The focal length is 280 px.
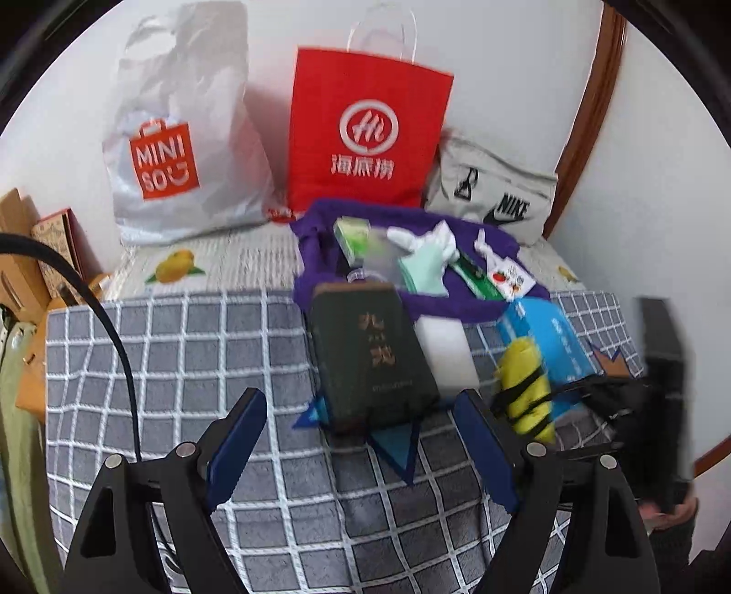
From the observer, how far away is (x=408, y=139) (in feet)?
1.173

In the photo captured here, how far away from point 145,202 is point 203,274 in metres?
0.134

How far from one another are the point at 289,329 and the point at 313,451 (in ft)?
0.399

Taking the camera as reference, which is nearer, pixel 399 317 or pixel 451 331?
pixel 399 317

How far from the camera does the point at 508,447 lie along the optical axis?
2.76 inches

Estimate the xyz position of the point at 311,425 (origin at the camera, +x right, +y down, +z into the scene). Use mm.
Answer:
(-40, 87, 215)

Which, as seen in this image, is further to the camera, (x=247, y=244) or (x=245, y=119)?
(x=247, y=244)

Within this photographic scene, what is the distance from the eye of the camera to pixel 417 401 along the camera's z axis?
0.193 m

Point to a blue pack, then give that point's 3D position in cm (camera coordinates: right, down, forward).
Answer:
(548, 338), at (21.0, 2.3, 26.4)

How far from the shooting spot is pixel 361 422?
0.196 metres

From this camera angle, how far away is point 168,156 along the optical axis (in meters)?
0.223

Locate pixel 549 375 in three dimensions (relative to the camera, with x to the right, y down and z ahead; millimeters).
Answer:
(195, 59, 237)

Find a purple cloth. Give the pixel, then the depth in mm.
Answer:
(315, 255), 315 mm

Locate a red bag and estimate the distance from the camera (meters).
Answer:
(369, 133), 0.344 meters

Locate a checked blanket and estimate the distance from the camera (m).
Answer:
[182, 365], 0.223 m

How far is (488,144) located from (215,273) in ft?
1.675

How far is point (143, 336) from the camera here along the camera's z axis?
22.3 centimetres

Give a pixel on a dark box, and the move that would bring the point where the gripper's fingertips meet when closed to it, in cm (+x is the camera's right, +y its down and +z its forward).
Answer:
[373,357], offset (0.9, -0.6, 7.3)

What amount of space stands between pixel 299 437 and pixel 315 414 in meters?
0.024

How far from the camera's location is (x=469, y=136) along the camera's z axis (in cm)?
39.7

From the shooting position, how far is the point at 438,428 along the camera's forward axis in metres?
0.238

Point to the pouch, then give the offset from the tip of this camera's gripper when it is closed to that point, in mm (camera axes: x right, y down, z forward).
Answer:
(525,389), offset (128, 21, 56)

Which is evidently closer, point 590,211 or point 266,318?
point 266,318
